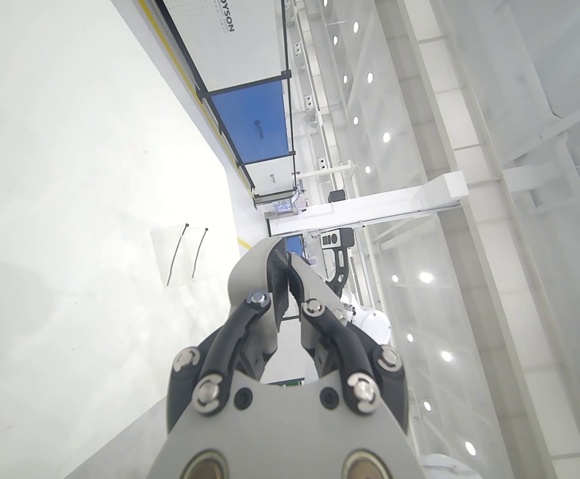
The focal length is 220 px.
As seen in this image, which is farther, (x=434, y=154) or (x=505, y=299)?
(x=434, y=154)

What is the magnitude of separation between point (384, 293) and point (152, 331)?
5195mm

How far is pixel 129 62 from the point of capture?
0.313 meters

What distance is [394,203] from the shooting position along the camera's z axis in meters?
3.074

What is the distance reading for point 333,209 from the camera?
334.6 centimetres

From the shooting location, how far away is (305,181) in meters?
4.656

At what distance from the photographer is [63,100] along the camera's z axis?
7.95 inches

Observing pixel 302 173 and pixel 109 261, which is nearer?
pixel 109 261

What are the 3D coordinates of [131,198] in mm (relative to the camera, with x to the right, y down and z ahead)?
(-215, -77, 286)

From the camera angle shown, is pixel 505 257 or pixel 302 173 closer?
pixel 505 257

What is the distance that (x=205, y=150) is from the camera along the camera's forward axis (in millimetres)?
587

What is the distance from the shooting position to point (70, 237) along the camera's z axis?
0.633 feet

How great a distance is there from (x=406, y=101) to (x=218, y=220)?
165.88 inches

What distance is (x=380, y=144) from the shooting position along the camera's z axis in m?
3.958

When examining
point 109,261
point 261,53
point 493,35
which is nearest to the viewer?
point 109,261

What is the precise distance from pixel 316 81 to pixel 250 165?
128.62 inches

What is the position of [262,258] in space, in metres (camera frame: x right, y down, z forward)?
(-0.012, 0.003, 0.111)

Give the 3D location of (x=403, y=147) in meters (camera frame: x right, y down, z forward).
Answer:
(2.028, -1.805, 3.495)

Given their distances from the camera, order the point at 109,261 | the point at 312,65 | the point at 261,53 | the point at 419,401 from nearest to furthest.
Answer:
the point at 109,261, the point at 261,53, the point at 419,401, the point at 312,65

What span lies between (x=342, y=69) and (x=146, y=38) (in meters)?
4.843

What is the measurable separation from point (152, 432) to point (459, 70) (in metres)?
4.333

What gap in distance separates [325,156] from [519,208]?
352.5 cm

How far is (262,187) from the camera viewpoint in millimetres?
4045
